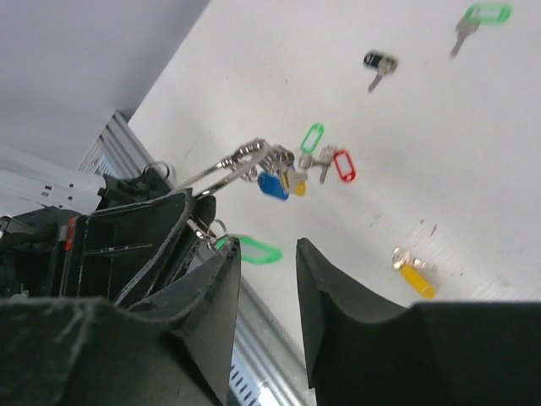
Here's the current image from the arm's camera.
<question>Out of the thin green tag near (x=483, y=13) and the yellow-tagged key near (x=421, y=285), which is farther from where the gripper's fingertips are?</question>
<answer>The thin green tag</answer>
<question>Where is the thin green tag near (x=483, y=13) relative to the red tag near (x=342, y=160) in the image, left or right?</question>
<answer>Right</answer>
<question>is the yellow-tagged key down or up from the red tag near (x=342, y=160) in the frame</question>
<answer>Down</answer>
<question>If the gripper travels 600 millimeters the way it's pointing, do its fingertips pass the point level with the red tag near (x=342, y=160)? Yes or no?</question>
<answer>Yes</answer>
